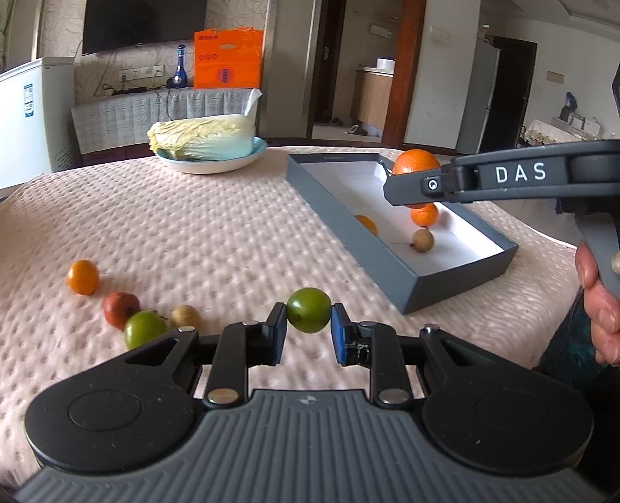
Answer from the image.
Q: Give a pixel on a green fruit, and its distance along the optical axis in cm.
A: (309, 315), 14.3 cm
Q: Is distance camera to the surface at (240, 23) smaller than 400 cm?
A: Yes
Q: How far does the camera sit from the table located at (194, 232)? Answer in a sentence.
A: The camera is 30.1 cm from the table located at (194, 232).
